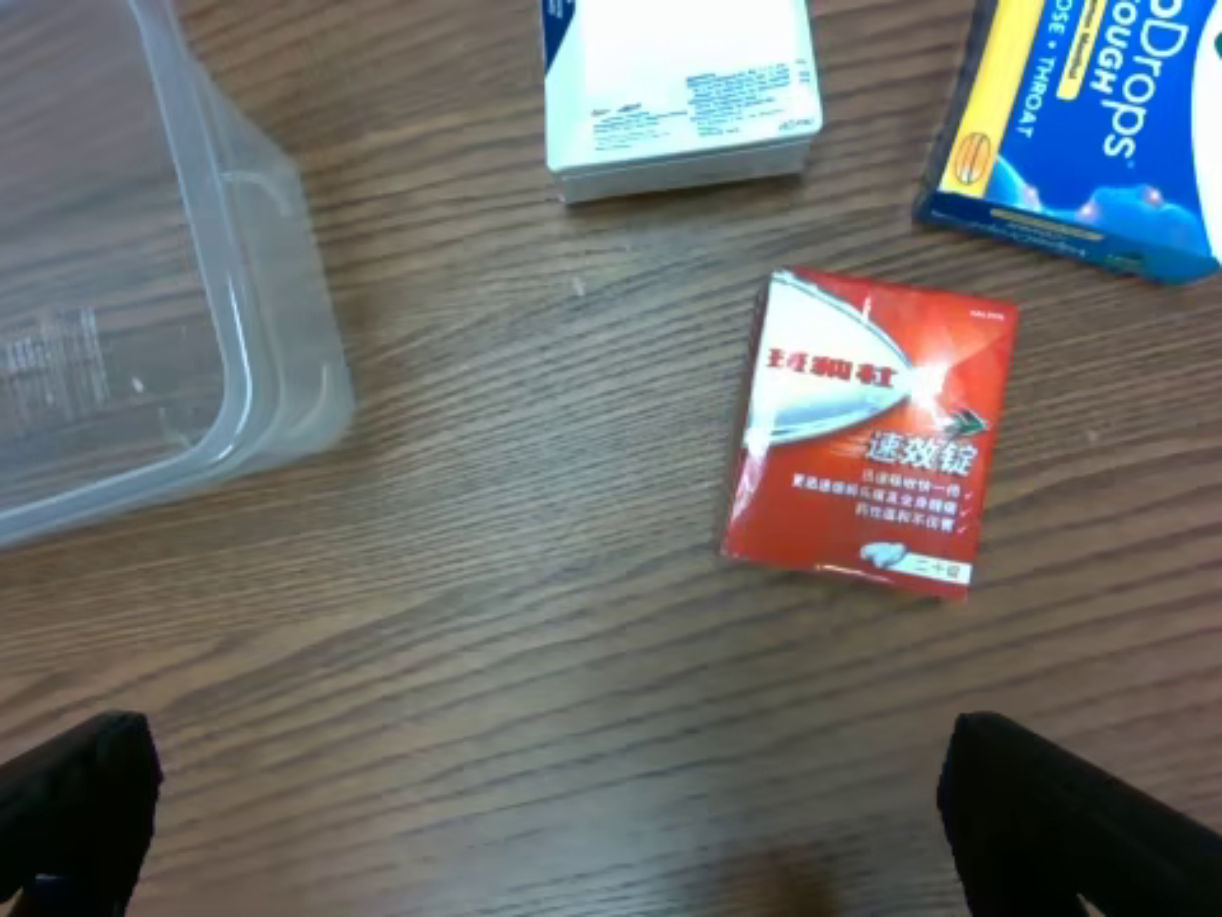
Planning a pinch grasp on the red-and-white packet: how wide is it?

The physical width of the red-and-white packet comes out to 70 mm.

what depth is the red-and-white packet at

The camera is separated from the red-and-white packet by 240 mm.

